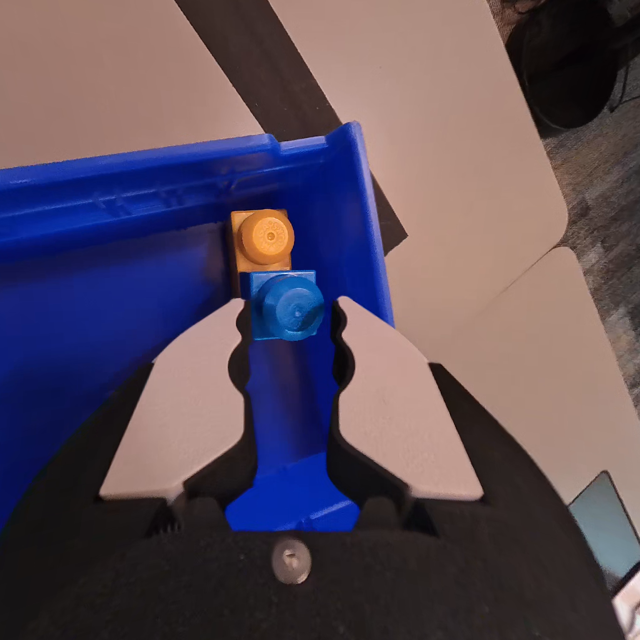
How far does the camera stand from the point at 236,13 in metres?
0.197

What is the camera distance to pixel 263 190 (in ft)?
0.538

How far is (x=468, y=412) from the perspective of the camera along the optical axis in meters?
0.082

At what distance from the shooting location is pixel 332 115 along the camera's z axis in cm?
22.7

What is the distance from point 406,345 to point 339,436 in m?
0.041

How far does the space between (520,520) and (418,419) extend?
0.081 feet

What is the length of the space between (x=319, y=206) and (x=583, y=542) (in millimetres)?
146

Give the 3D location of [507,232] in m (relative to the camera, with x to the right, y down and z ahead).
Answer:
(0.151, -0.072, 0.292)

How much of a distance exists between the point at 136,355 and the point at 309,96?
0.656 ft

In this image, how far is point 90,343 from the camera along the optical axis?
7.54 inches

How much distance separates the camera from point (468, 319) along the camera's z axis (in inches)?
11.74

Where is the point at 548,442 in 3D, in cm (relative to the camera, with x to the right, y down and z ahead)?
(23.4, 12.8, 37.1)

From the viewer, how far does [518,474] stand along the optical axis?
0.069 metres

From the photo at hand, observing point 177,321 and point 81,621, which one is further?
point 177,321

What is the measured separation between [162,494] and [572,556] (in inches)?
2.73

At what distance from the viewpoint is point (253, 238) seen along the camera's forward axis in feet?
0.525

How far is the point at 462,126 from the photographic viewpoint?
26.2 cm

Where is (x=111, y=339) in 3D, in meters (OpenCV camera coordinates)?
(-0.129, 0.012, 0.196)

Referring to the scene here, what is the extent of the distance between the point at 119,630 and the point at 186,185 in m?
0.134
